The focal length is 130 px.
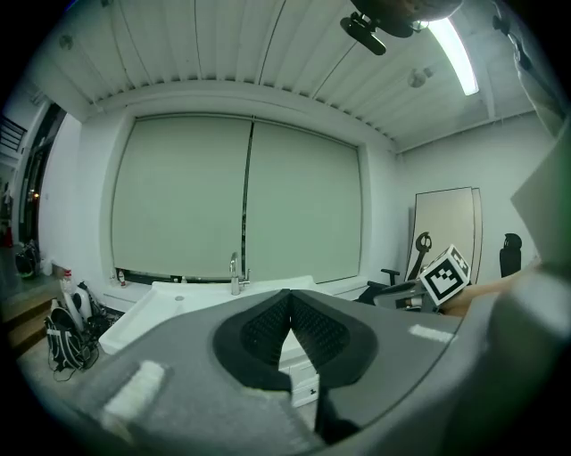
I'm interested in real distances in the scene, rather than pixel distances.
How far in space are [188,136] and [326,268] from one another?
2.330 metres

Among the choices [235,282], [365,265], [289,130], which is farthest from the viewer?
[365,265]

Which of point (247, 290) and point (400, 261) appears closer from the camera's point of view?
point (247, 290)

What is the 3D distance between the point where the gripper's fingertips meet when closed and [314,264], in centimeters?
160.2

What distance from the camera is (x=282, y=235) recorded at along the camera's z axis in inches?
58.76

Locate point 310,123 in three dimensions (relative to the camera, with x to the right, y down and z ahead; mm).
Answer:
(324, -1342, 1514)

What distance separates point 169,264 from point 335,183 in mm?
2214

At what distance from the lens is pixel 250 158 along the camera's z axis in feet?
4.574

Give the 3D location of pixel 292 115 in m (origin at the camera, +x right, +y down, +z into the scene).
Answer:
(0.083, -1.361, 1.397)

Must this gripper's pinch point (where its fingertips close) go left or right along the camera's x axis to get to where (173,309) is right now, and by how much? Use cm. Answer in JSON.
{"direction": "left", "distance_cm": 51.0}

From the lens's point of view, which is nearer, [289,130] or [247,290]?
[247,290]

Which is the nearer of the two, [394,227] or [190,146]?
[190,146]

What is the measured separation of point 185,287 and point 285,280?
0.584m

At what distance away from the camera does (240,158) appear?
1.360 metres

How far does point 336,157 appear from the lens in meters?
1.755

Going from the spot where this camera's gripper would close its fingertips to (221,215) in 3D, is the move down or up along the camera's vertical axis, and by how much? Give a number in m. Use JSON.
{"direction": "up", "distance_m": 0.141}

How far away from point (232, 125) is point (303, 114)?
0.878m

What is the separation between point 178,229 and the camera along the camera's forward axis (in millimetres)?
1150

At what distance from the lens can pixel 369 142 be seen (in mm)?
1708

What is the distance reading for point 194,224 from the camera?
3.950 ft

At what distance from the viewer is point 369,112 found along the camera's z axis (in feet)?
4.582

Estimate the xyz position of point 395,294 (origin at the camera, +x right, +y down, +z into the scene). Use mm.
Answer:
(230, 146, 215)

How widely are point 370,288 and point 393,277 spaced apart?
13.15 inches

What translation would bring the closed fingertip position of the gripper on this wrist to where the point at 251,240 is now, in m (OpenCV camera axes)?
(-0.371, 0.120, 1.277)

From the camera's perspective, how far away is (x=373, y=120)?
5.032 feet

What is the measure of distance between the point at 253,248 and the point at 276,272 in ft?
1.236

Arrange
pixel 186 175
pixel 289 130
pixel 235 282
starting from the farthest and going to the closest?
1. pixel 289 130
2. pixel 186 175
3. pixel 235 282
